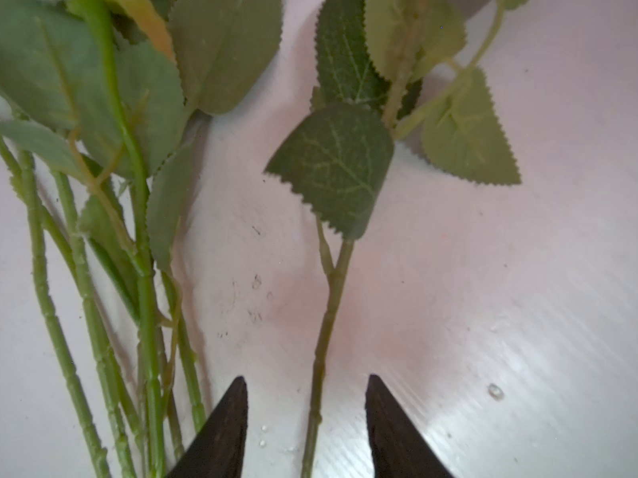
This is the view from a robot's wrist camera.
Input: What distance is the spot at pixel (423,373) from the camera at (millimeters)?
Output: 108 mm
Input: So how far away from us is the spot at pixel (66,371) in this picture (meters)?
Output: 0.13 m
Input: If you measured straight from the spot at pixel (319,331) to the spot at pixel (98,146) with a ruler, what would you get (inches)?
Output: 4 in
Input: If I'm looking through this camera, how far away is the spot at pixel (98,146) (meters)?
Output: 0.09 m
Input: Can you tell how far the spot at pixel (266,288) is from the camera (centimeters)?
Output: 12 cm
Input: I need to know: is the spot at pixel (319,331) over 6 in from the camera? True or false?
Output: False
